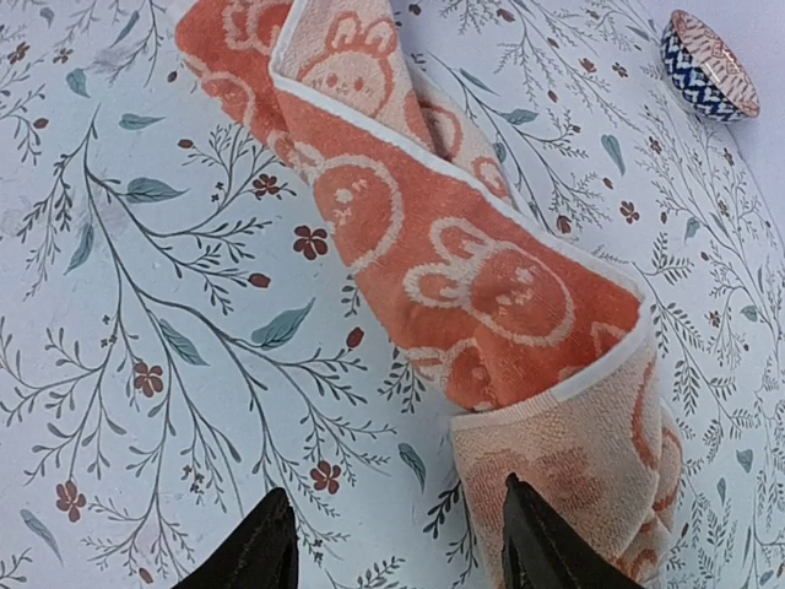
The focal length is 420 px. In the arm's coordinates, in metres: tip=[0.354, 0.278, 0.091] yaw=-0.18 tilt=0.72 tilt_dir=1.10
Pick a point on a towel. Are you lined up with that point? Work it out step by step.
Towel: at (488, 303)
Going straight down, the gripper lands at: (353, 458)
Gap right in the picture ≈ 0.047 m
Gap up in the picture ≈ 0.060 m
Picture right, in the arm's axes = (cos(yaw), sin(yaw)) = (cos(-0.18), sin(-0.18)) = (0.984, -0.179)
Picture up, in the arm's axes = (-sin(yaw), cos(yaw)) = (0.179, 0.984)
Move = gap right × picture right + gap up × picture up = 0.047 × (0.984, -0.179) + 0.060 × (0.179, 0.984) = (0.057, 0.051) m
Target = tip + move = (0.354, 0.278) + (0.057, 0.051) = (0.411, 0.329) m
Distance to move = √(0.057² + 0.051²) = 0.076 m
Lined up (within 0.02 m)? 0.076 ≥ 0.02, so no
